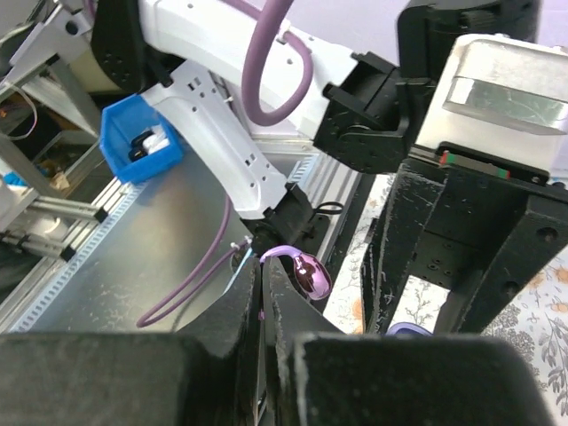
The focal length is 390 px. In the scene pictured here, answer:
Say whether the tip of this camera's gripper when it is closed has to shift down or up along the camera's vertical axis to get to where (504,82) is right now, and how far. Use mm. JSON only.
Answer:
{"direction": "up", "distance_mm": 68}

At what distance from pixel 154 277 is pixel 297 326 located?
633 millimetres

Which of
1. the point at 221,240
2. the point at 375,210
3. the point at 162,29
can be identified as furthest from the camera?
the point at 221,240

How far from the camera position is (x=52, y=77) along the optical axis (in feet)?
6.606

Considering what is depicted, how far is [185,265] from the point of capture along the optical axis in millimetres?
662

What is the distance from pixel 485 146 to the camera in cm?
18.2

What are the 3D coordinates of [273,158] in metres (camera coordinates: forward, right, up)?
(0.802, -0.022, 0.113)

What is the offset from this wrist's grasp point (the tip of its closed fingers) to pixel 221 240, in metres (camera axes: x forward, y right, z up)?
(0.530, -0.104, -0.030)

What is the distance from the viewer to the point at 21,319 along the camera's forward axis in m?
0.683

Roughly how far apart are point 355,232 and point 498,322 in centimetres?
23.1

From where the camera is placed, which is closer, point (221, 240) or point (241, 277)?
point (241, 277)

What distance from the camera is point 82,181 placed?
2222 millimetres

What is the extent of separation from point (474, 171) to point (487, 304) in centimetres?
6.6

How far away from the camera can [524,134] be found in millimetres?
170

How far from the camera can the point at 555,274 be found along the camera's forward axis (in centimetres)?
48.6

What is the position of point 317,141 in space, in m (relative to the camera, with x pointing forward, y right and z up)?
(0.308, 0.026, 0.057)

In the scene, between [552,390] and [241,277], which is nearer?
[241,277]

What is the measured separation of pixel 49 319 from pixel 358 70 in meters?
0.676

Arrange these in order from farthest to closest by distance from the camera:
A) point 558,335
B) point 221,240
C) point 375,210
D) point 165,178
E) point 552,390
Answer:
1. point 165,178
2. point 221,240
3. point 375,210
4. point 558,335
5. point 552,390

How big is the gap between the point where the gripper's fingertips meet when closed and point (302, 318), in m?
0.065

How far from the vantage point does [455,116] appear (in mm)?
180

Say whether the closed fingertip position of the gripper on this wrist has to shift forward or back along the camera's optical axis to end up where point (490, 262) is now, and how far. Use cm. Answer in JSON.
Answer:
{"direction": "forward", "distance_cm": 3.8}

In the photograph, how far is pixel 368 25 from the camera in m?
0.596

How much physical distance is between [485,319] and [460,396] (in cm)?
18.6

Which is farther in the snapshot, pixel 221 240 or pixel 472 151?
pixel 221 240

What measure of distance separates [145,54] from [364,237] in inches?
15.85

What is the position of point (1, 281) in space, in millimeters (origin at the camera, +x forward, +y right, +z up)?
(780, -603, -147)
